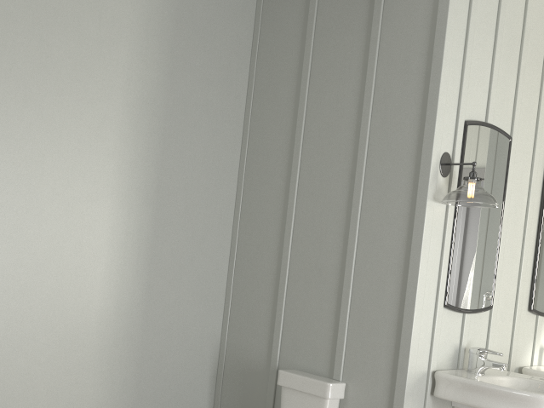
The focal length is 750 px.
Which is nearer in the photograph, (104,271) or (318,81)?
(104,271)

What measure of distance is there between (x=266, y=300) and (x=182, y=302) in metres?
0.44

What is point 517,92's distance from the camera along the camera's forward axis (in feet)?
12.7

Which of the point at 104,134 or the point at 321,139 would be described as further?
the point at 321,139

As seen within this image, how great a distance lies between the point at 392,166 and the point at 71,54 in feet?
5.06

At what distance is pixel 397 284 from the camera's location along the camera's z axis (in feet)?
11.2

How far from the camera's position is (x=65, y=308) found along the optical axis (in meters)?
3.40

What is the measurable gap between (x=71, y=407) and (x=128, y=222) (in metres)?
0.93

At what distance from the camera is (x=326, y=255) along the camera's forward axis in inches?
146

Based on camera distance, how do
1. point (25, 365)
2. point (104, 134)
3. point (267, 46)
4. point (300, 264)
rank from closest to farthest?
point (25, 365) → point (104, 134) → point (300, 264) → point (267, 46)

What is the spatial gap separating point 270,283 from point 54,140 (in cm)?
134

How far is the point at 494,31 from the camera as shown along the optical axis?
3709 millimetres

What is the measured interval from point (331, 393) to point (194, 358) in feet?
2.86

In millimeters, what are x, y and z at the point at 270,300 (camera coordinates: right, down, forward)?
(-9, 499, 3915)

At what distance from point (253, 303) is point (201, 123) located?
0.99 meters

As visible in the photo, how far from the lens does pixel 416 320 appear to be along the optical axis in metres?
3.34

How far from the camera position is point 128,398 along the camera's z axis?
3669 mm

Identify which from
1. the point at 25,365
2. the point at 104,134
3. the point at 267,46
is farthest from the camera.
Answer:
the point at 267,46

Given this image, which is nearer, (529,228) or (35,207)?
(35,207)

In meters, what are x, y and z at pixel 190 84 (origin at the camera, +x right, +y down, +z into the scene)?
(-0.42, -0.61, 3.91)

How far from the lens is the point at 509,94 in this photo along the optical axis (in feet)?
12.6

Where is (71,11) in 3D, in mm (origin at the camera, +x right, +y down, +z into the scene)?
(-904, -874, 3394)

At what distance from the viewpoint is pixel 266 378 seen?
12.7 ft
